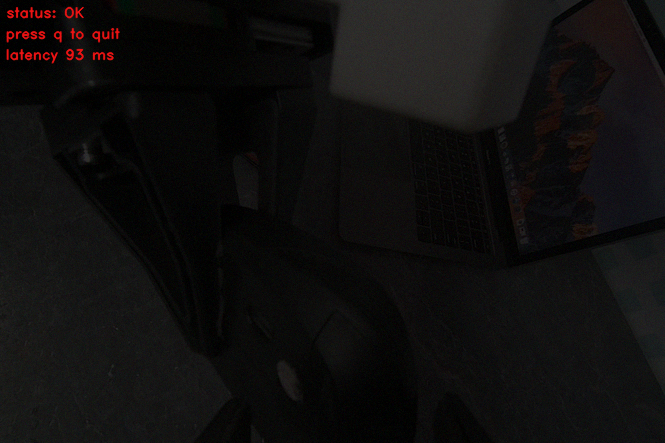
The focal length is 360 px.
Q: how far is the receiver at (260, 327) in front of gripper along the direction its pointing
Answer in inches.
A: 0.5
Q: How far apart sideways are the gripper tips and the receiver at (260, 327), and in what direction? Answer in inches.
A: 0.9 to the left
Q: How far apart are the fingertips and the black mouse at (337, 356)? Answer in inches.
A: 1.1
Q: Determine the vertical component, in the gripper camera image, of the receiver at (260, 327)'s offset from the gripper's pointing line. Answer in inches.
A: 0.8 up
